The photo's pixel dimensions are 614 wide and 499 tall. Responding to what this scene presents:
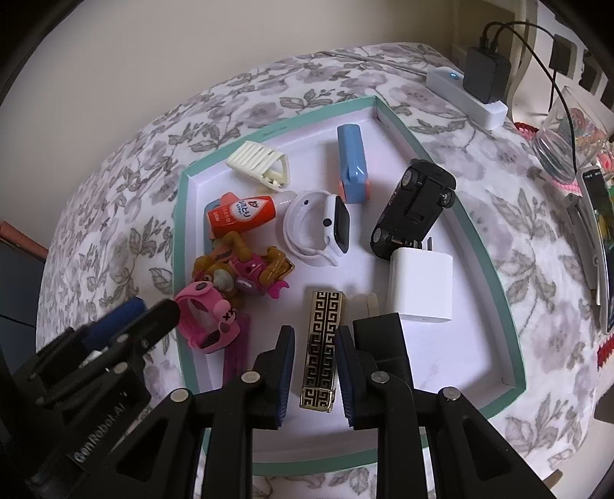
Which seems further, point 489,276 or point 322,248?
point 322,248

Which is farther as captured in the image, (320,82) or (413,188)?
(320,82)

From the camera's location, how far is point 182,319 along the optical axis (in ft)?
0.507

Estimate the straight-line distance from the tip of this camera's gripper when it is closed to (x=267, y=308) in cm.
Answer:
5.8

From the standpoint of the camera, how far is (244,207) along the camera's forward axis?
0.552 feet

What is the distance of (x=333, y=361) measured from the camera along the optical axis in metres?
0.138

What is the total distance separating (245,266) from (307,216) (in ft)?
0.221

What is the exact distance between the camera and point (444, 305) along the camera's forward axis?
0.401 ft

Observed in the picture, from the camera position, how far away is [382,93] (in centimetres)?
23.1

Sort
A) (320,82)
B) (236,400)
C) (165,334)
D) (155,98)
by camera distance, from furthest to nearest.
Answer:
(155,98)
(320,82)
(165,334)
(236,400)

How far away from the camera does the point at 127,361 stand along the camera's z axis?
0.074 m

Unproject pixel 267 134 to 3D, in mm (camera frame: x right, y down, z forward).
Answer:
(-46, -141, 214)

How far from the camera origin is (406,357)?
107 mm

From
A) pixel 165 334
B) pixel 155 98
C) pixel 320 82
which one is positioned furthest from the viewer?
pixel 155 98

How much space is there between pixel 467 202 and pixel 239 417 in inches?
8.43

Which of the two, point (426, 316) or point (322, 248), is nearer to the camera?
point (426, 316)

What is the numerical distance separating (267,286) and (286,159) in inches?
3.90

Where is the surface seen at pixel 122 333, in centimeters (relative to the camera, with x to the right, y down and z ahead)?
(-9.6, 3.2, 8.9)

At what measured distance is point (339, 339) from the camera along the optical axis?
0.350 feet

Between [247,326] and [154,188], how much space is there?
26.8 centimetres

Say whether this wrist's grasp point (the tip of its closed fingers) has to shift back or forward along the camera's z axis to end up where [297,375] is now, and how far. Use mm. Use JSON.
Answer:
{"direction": "forward", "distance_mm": 26}

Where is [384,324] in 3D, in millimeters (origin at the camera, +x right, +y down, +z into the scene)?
(38, 28, 118)

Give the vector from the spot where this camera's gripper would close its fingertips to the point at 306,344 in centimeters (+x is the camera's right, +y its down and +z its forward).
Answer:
(-0.4, 1.5, 3.1)

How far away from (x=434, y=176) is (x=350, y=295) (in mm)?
97

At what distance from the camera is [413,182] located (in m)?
0.115

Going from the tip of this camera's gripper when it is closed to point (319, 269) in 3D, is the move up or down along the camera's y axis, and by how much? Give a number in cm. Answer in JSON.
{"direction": "up", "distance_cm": 3.7}

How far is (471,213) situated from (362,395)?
17.4 centimetres
